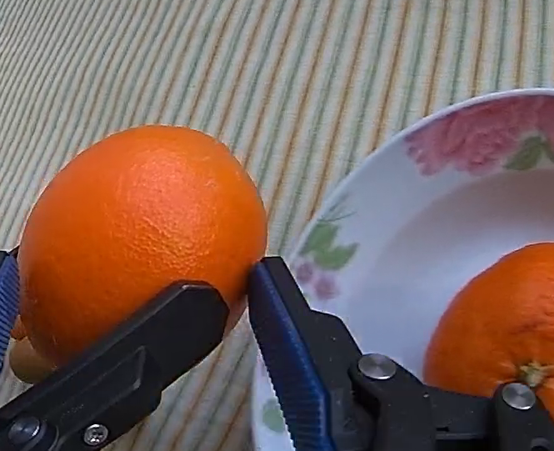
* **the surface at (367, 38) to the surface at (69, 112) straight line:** 18 cm.
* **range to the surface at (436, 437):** 8 cm.
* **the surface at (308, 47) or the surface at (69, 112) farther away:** The surface at (69, 112).
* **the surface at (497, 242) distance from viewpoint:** 17 cm.
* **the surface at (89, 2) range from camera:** 31 cm.
